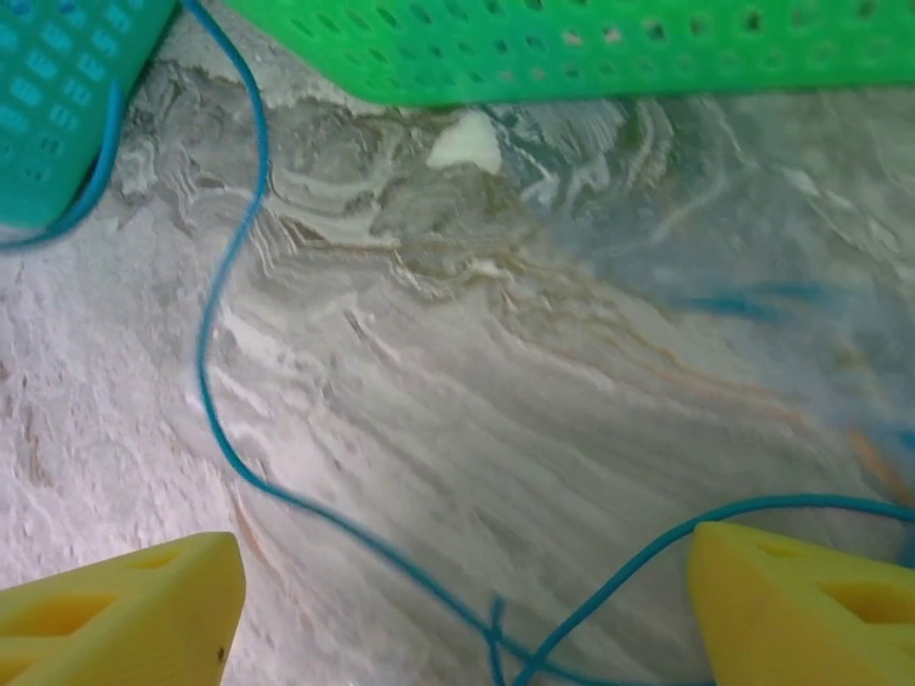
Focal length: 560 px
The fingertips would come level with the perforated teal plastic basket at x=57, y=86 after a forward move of 14.1 cm.
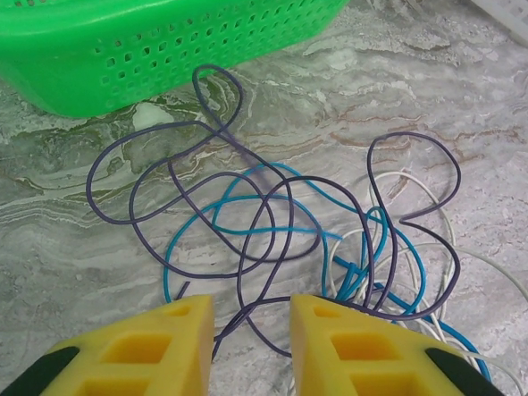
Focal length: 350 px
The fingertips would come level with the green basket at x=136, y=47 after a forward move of 7.4 cm.
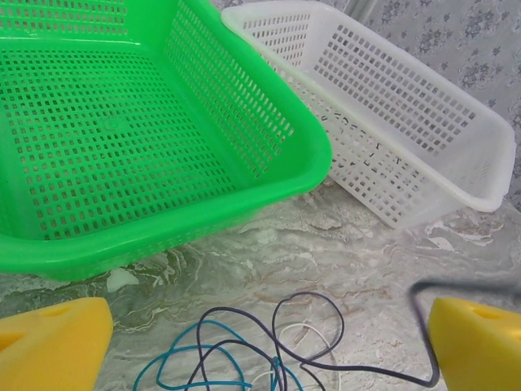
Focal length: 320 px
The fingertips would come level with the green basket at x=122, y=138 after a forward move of 24.0 cm.
